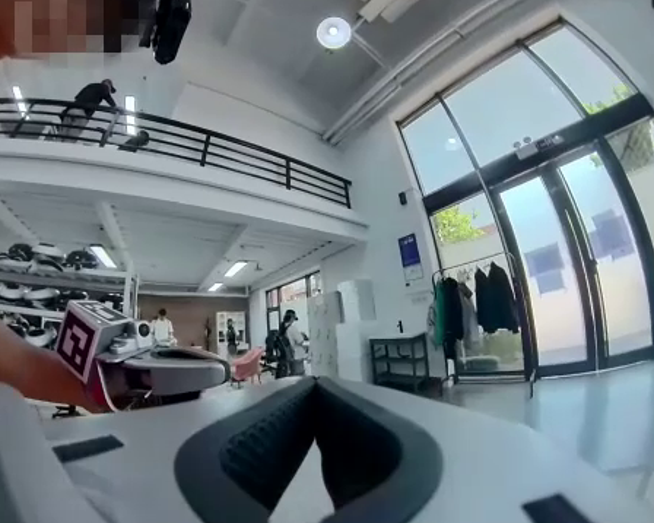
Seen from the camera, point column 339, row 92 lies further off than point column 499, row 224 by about 1.5 m.
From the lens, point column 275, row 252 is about 4.0 m away.
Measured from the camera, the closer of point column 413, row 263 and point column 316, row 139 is point column 413, row 263.
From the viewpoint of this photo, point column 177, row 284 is 5.2 m away.
